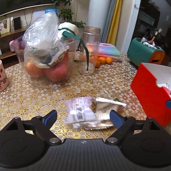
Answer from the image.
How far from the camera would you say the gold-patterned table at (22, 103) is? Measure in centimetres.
About 25.0 cm from the camera.
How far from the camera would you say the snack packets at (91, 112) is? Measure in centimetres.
About 20.0 cm from the camera.
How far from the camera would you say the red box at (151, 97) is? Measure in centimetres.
About 24.8 cm from the camera.
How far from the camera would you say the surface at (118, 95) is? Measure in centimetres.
About 31.8 cm from the camera.
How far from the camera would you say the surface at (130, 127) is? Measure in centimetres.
About 7.5 cm from the camera.
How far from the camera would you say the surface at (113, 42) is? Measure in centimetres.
About 148.2 cm from the camera.
